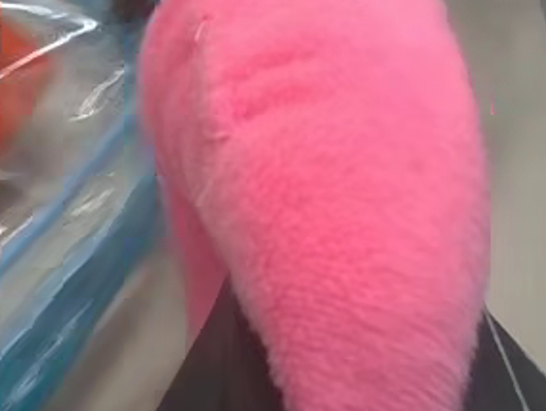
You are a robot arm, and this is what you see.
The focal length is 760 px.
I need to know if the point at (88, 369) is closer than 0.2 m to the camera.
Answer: yes
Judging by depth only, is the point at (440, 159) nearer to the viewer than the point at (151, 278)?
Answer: yes
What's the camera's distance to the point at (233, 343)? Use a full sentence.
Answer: Relative to the camera, the point at (233, 343) sits at a depth of 0.064 m.
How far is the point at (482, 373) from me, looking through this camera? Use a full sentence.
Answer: The point at (482, 373) appears at a camera distance of 0.064 m.
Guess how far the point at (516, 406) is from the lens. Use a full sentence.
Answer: The point at (516, 406) lies at roughly 0.062 m from the camera.
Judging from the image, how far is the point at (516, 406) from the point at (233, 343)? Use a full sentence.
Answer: The distance from the point at (516, 406) to the point at (233, 343) is 0.024 m.
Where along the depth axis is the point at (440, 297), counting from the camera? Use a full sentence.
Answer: The camera sees the point at (440, 297) at a depth of 0.062 m.
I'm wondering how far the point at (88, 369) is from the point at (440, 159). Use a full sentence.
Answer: The distance of the point at (440, 159) from the point at (88, 369) is about 0.100 m.
